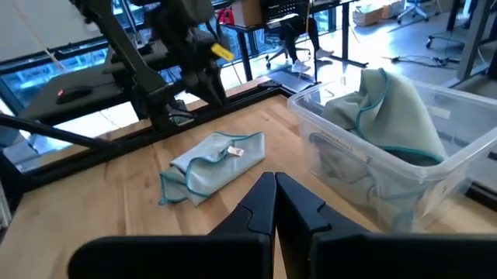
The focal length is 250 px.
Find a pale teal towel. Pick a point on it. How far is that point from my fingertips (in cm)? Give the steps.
Where the fingertips would meet: pixel (278, 183), depth ≈ 10.9 cm
Pale teal towel: pixel (207, 167), depth ≈ 52.1 cm
Forward = object depth - fingertip depth = 52.1 - 10.9 = 41.2 cm
Right of the fingertips ≈ -10.6 cm
Down from the fingertips ≈ 3.7 cm
Straight-line distance = sqrt(forward^2 + right^2 + down^2) = sqrt(41.2^2 + (-10.6)^2 + 3.7^2) = 42.7 cm
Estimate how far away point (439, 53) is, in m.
2.943
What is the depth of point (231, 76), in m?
3.458
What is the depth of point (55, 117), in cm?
88.7
